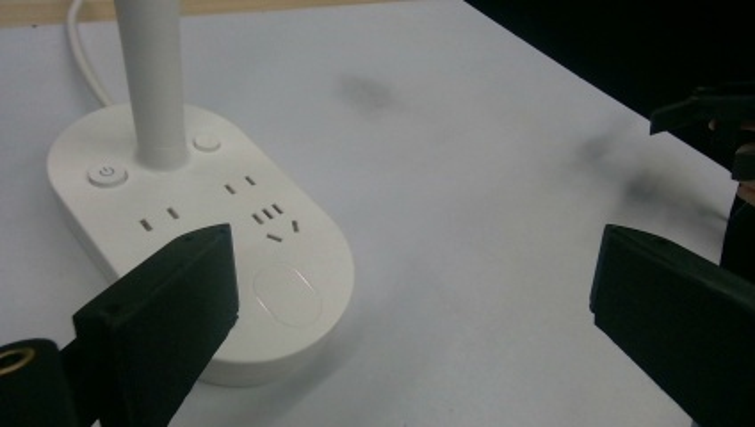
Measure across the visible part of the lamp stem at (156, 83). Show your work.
True size ≈ 2.2 cm
Edges: (128, 85), (181, 82)
Apparent size = √((181 − 128)² + (85 − 82)²) = 53 px
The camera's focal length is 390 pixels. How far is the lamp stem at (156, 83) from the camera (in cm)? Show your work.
Distance from the camera = focal length × true size / apparent size = 390 × 2.2 / 53 = 16.2 cm
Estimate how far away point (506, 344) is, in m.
0.238
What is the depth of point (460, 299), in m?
0.248
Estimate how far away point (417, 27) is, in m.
0.514
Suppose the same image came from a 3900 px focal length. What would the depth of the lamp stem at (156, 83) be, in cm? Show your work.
Distance from the camera = focal length × true size / apparent size = 3900 × 2.2 / 53 = 161.9 cm
